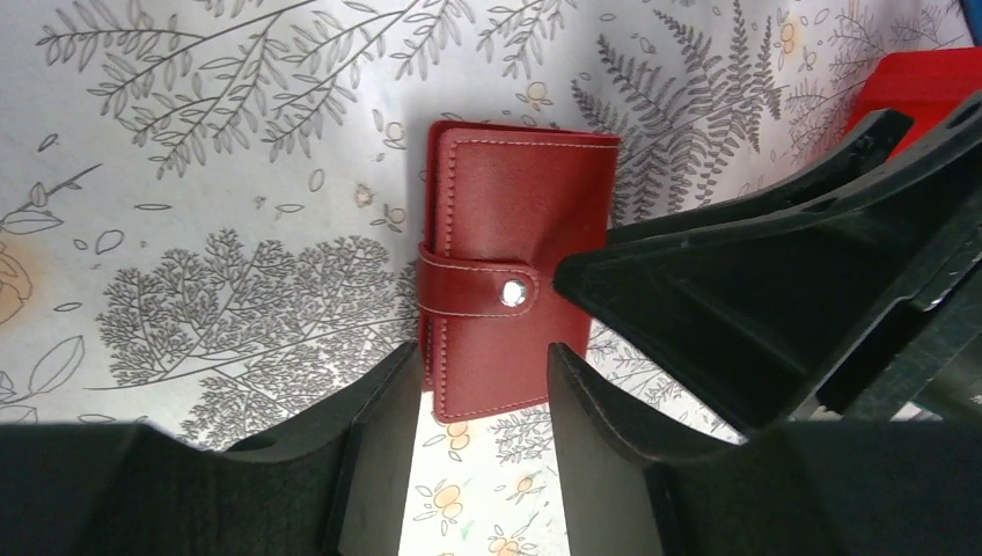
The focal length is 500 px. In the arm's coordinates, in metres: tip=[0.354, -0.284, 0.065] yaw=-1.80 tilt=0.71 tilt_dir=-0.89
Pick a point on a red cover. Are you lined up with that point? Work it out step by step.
Red cover: pixel (520, 180)
Where the gripper would land, going straight down: (452, 316)
Gap right in the picture ≈ 0.024 m
Gap up in the picture ≈ 0.045 m
Picture right, in the arm's axes = (cos(yaw), sin(yaw)) = (cos(-1.80), sin(-1.80)) = (-0.227, -0.974)
Picture up, in the arm's axes = (-sin(yaw), cos(yaw)) = (0.974, -0.227)
Move = gap right * picture right + gap up * picture up = 0.024 * (-0.227, -0.974) + 0.045 * (0.974, -0.227) = (0.038, -0.034) m
Target = tip + move = (0.354, -0.284) + (0.038, -0.034) = (0.392, -0.318) m
Distance to move = sqrt(0.038^2 + (-0.034)^2) = 0.051 m
Lined up (within 0.02 m)? 0.051 >= 0.02, so no
